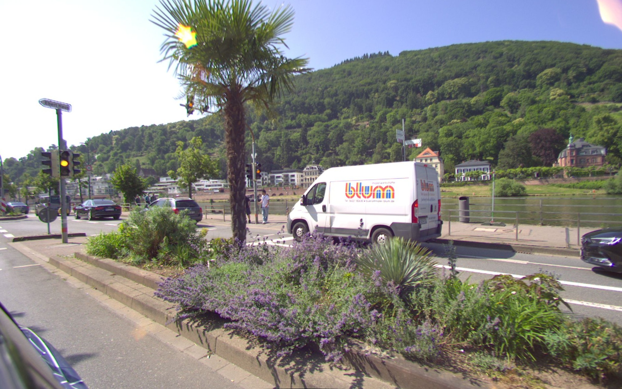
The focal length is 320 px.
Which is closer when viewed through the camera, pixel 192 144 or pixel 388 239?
pixel 388 239

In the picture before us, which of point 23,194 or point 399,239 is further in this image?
point 23,194

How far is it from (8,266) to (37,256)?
1.51 meters

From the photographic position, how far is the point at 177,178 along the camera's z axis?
25694mm

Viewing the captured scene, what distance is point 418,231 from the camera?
8203 millimetres

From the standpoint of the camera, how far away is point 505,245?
368 inches

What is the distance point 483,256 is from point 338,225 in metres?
3.88

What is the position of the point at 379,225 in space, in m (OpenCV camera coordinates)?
(2.08, 0.88, 9.14)

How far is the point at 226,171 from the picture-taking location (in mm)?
4888

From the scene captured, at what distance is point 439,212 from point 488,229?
361 centimetres

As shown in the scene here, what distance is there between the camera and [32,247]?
10.2 m

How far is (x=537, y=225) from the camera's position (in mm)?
12512

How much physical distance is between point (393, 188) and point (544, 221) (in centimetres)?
790

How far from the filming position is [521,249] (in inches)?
357

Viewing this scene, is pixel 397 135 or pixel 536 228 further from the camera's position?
pixel 397 135

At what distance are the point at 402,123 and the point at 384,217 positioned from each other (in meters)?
8.24

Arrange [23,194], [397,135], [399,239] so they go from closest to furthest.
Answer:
[399,239] → [397,135] → [23,194]

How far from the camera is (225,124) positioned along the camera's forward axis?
4.96 m

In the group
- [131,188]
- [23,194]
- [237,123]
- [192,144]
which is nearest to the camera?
[237,123]

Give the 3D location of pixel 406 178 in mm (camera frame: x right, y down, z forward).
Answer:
(2617, -392, 8474)

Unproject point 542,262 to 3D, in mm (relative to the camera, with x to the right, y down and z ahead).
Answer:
(5317, 1518, 7279)

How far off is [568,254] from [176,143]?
25094 mm

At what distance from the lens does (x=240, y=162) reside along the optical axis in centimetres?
489
